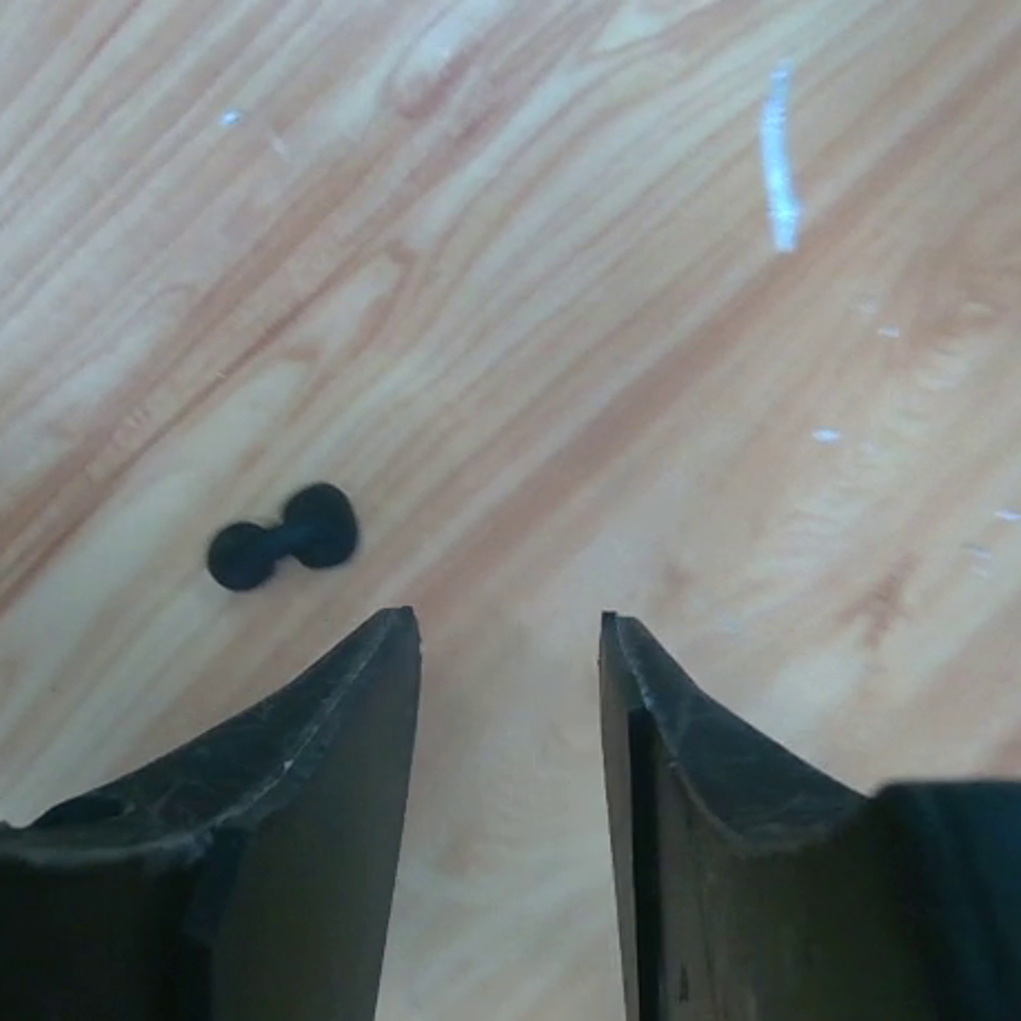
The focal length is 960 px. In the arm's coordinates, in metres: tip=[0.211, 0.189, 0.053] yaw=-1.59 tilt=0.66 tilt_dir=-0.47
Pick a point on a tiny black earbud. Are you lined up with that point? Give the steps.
Tiny black earbud: pixel (314, 538)
Going straight down, the gripper lands at: (447, 562)
Error right in the image ≈ -0.025 m
Error up in the image ≈ 0.008 m
Image right, in the arm's axes = (cos(yaw), sin(yaw)) = (cos(-1.59), sin(-1.59)) = (-0.019, -1.000)
Image up, in the arm's axes = (-sin(yaw), cos(yaw)) = (1.000, -0.019)
Move = error right * image right + error up * image up = -0.025 * (-0.019, -1.000) + 0.008 * (1.000, -0.019) = (0.008, 0.025) m
Goal = tip + move = (0.211, 0.189) + (0.008, 0.025) = (0.219, 0.214) m
Distance to move = sqrt(0.008^2 + 0.025^2) = 0.026 m
Lined up (within 0.02 m)? 0.026 >= 0.02, so no
